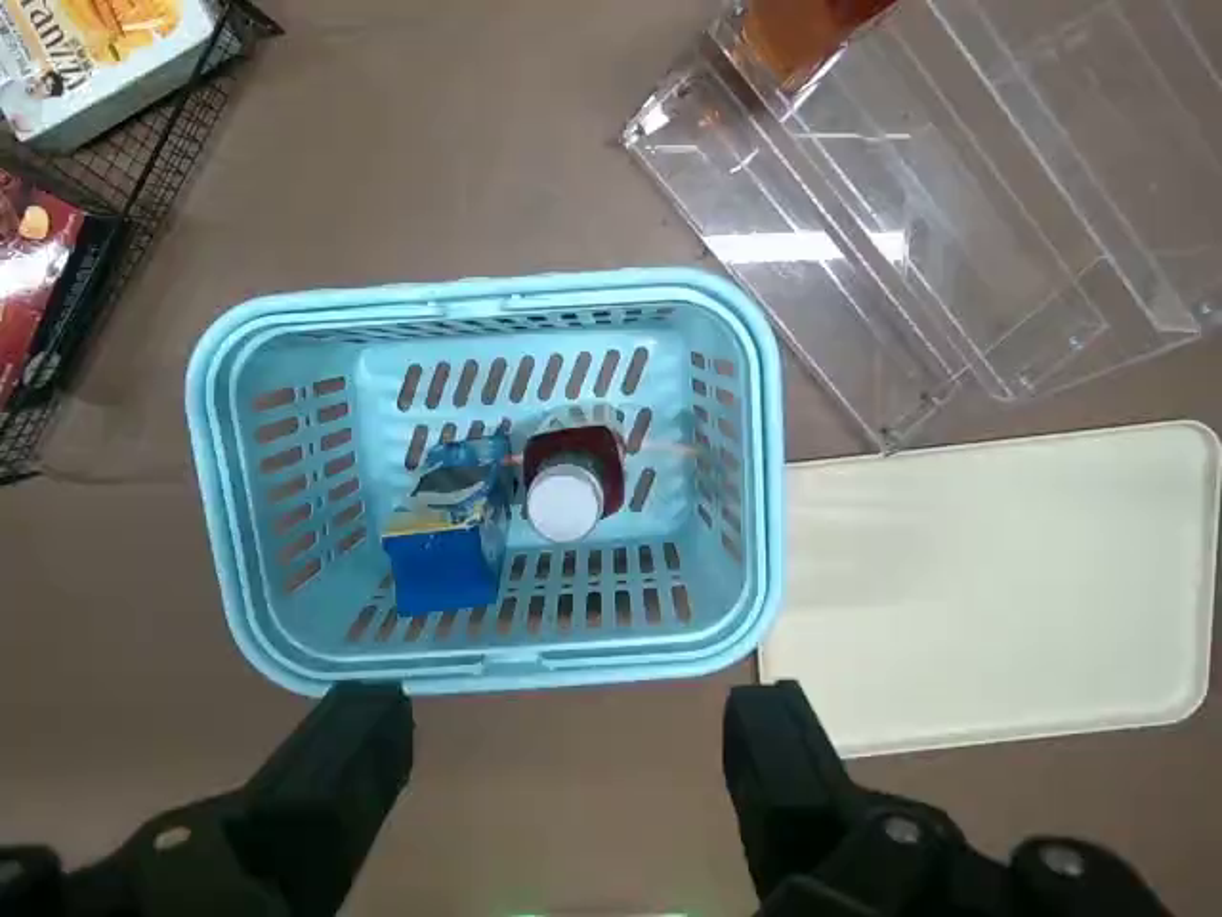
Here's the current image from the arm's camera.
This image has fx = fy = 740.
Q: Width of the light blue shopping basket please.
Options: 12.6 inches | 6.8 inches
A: 12.6 inches
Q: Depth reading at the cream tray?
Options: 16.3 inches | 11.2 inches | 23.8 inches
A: 23.8 inches
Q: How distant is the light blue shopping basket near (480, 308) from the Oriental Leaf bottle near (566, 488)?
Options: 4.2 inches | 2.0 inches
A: 4.2 inches
